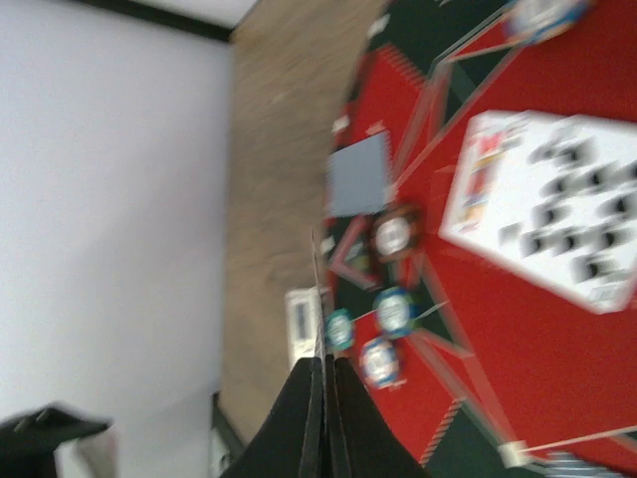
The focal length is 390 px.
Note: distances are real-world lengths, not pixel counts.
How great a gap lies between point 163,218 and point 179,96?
0.231m

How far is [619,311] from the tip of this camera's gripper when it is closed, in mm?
172

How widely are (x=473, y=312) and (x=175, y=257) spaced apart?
0.616 m

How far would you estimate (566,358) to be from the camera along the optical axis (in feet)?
0.681

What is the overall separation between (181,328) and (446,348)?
61.3cm

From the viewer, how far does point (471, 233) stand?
0.259 meters

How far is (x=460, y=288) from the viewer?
0.268 meters

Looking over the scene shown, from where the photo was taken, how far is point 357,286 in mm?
368

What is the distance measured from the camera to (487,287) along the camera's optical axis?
0.819 feet

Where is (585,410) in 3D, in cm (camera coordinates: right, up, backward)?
(14.0, -8.9, -19.9)

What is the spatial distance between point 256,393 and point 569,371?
478 mm

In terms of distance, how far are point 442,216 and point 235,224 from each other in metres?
0.461

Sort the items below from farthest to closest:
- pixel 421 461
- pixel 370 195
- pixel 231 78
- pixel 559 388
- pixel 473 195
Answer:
pixel 231 78
pixel 370 195
pixel 421 461
pixel 473 195
pixel 559 388

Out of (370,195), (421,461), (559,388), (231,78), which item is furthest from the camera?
(231,78)

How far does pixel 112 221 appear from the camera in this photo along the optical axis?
2.242ft

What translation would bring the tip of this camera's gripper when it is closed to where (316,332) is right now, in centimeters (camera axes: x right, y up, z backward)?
(-0.2, -6.2, -30.8)

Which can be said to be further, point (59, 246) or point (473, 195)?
point (59, 246)

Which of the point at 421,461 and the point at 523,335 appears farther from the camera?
the point at 421,461

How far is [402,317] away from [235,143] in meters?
0.489

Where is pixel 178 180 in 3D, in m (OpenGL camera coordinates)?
(-0.262, 0.110, -0.736)

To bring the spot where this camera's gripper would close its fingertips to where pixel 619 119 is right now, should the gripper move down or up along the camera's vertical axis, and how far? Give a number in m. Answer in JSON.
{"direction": "up", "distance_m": 0.093}

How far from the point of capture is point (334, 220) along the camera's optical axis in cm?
40.5

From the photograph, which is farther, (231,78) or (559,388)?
(231,78)

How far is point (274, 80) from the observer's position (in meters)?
0.541

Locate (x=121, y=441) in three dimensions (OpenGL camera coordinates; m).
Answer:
(-0.367, -0.382, -0.725)

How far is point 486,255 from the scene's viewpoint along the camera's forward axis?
0.819 feet

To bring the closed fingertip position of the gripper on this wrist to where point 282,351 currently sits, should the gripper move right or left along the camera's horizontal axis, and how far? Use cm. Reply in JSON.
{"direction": "left", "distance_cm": 4.7}
